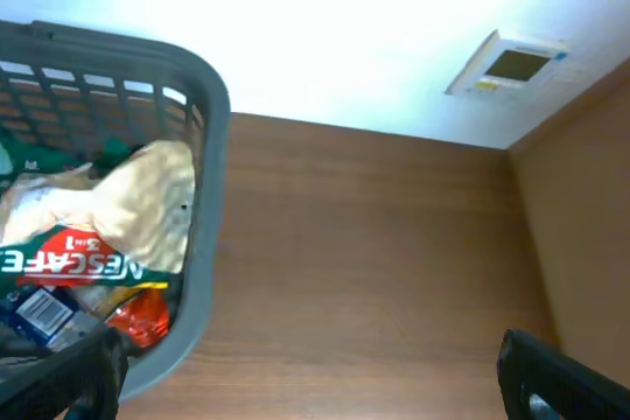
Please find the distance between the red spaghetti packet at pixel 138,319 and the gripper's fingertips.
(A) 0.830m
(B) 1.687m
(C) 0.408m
(C)
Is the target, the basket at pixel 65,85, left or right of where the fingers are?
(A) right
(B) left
(B)
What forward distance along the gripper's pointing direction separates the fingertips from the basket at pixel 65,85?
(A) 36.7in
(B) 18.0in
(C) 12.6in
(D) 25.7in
(C)
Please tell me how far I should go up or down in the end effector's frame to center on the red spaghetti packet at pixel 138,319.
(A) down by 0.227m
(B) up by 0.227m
(A)
